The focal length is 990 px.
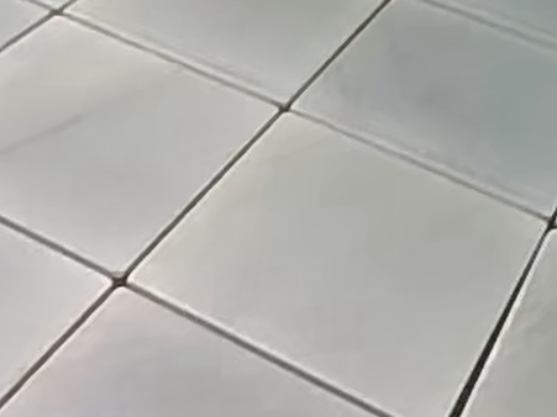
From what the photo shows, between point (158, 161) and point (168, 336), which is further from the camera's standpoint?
point (158, 161)

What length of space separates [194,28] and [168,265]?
0.412 metres

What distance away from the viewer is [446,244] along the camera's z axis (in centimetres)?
94.9

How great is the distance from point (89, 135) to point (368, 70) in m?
0.337

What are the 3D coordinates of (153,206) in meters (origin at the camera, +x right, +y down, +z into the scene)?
(-0.122, -0.002, 0.965)

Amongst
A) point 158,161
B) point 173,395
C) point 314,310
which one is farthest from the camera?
point 158,161

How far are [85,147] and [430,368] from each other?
42.4 cm

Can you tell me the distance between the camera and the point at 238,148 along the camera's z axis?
3.350 ft

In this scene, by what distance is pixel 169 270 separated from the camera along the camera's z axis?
2.916 ft

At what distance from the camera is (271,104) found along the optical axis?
1.100 metres

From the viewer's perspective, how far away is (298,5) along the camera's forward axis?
1221 mm

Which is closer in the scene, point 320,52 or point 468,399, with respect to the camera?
point 468,399

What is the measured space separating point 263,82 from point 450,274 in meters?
0.347

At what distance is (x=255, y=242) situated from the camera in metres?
0.927

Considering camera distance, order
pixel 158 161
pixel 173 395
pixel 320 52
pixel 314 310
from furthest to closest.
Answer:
pixel 320 52 > pixel 158 161 > pixel 314 310 > pixel 173 395

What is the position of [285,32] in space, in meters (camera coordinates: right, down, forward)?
(0.009, -0.212, 1.191)

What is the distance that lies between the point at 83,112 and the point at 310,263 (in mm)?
313

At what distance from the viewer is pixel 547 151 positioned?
1114 mm

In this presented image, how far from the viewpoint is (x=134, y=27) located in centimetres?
120.0

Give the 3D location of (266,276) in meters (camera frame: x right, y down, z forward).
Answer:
(-0.011, 0.063, 0.901)

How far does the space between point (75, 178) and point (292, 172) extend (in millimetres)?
217

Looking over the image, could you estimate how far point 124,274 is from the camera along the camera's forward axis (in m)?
0.887

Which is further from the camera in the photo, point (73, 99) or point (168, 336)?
point (73, 99)
